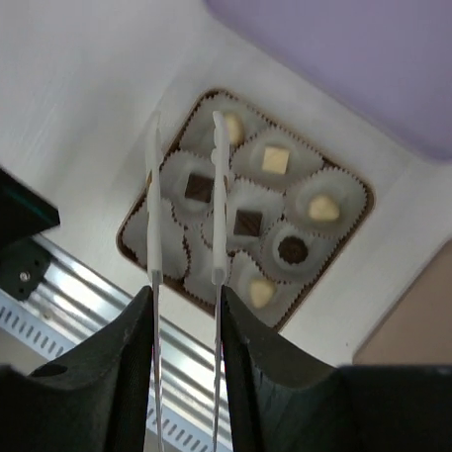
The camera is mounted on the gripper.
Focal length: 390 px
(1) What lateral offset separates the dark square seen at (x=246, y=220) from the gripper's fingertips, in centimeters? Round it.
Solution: 6 centimeters right
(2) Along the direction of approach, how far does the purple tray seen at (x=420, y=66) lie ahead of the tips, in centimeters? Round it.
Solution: 27 centimeters
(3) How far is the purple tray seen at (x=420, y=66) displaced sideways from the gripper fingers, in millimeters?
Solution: 219 millimeters right
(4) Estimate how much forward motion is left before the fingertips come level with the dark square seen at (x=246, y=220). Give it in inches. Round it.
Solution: 7 inches
